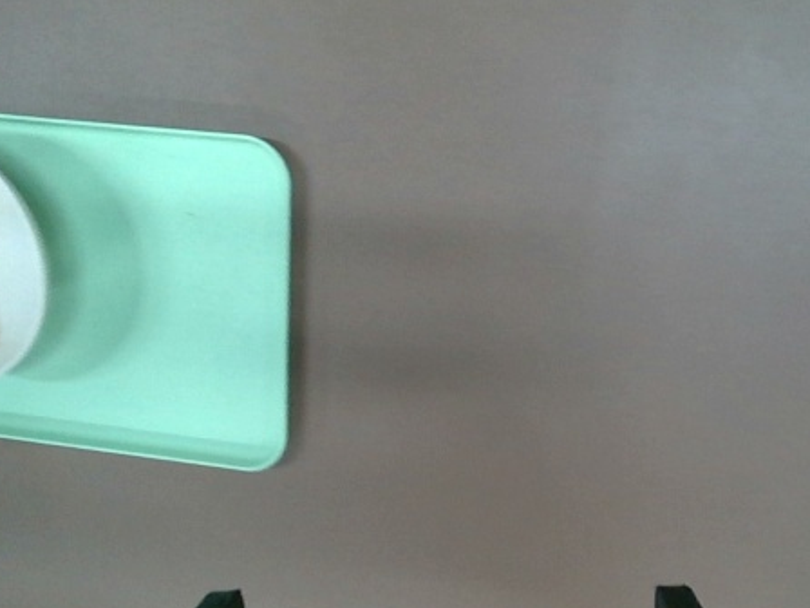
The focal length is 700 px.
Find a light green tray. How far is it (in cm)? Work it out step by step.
Position in the image: (158, 361)
Opposite edges: (85, 448), (114, 125)
Span in the image = √((114 − 85)² + (448 − 125)²) = 324 px
True span ≈ 27.0 cm
Depth = focal length × true span ÷ span in the image = 700 × 27.0 ÷ 324 = 58.3 cm
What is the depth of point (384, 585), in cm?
59.5
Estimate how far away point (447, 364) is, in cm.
53.9
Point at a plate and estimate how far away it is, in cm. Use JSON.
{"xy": [13, 270], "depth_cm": 55.2}
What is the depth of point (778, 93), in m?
0.463
